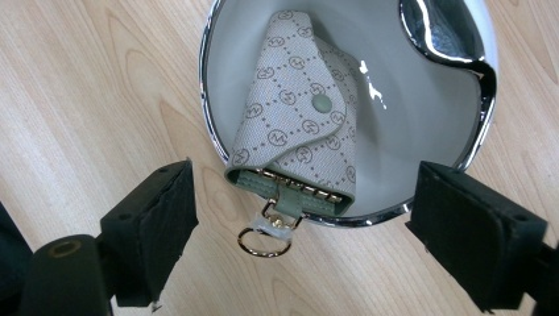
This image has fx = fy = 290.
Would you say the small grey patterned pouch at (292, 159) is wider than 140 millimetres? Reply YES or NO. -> NO
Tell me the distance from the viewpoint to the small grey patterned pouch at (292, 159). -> 125 millimetres
